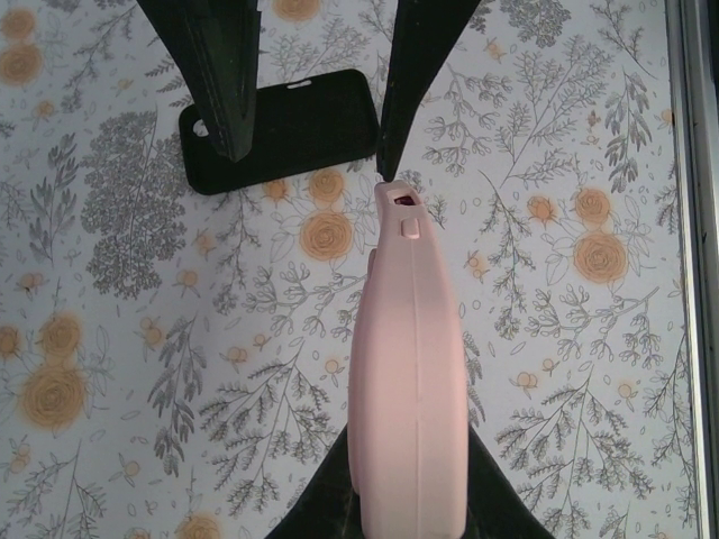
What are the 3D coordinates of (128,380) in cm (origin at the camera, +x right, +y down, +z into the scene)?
(-16.1, 7.7, 35.2)

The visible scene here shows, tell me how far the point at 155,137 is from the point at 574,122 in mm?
335

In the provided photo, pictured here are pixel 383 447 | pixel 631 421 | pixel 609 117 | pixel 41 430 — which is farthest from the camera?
pixel 609 117

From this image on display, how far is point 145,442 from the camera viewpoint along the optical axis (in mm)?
340

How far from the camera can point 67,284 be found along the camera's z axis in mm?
374

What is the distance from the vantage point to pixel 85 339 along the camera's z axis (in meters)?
0.362

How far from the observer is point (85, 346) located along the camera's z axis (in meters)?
0.361

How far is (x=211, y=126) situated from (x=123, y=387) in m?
0.254

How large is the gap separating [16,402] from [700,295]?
49.1 centimetres

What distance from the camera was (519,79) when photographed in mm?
387

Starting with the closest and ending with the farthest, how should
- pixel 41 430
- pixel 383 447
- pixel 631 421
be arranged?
pixel 383 447 → pixel 631 421 → pixel 41 430

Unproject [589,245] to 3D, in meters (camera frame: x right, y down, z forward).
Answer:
(0.171, -0.018, 0.348)

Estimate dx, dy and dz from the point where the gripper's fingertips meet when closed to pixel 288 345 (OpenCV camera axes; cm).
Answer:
(-5.9, 1.9, 25.4)

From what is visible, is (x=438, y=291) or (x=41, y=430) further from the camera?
(x=41, y=430)

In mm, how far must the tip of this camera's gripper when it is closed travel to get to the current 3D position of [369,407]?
37

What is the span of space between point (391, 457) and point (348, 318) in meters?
0.290

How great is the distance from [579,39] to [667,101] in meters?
0.089

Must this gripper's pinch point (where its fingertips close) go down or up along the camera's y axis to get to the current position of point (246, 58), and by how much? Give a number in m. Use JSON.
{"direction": "up", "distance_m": 0.105}

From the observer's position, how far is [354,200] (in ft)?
1.219

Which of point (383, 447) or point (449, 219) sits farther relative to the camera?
point (449, 219)

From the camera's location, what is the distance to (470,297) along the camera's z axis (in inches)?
13.64

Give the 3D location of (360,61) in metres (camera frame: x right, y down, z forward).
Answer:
(0.001, -0.173, 0.403)

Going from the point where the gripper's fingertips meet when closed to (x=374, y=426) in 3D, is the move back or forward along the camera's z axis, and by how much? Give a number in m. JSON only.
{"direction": "back", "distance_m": 0.033}

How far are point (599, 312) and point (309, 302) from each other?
20.9 centimetres

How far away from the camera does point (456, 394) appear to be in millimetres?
63

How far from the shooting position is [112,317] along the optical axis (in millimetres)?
365
